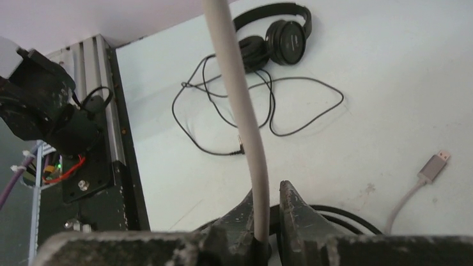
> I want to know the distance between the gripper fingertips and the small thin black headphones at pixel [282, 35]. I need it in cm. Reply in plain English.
The small thin black headphones at pixel [282, 35] lie roughly 32.8 centimetres from the fingertips.
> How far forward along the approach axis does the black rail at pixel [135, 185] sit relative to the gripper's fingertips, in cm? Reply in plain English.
The remaining forward travel before the fingers are even with the black rail at pixel [135, 185] is 13.5 centimetres.
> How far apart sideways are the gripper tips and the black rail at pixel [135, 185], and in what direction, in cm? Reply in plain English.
Seen from the wrist camera, the black rail at pixel [135, 185] is offset from the fingertips by 19.9 centimetres left.
